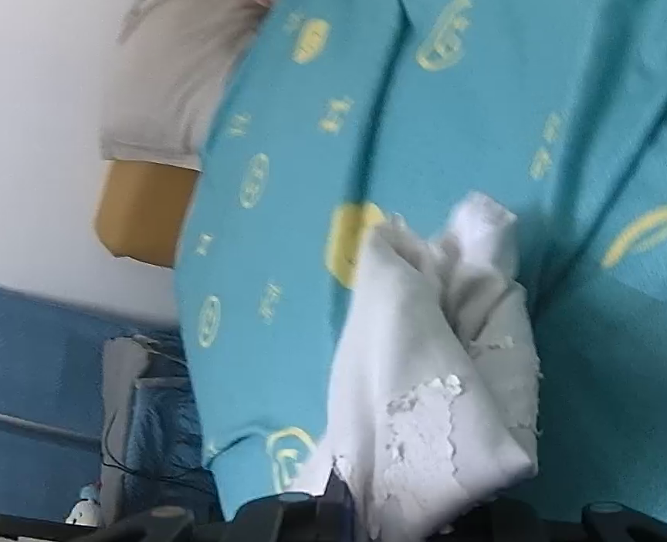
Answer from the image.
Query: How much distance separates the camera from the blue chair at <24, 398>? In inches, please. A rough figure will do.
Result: About 54 in
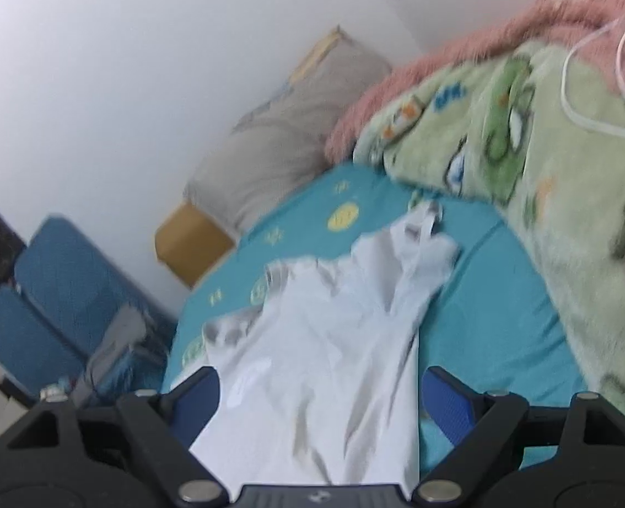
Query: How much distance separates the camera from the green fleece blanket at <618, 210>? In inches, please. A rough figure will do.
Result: About 7 in
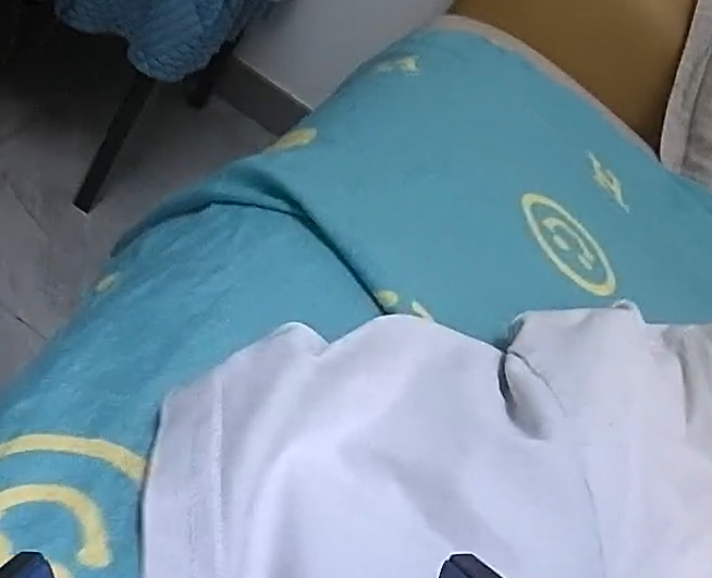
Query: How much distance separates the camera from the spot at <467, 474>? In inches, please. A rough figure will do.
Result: About 10 in
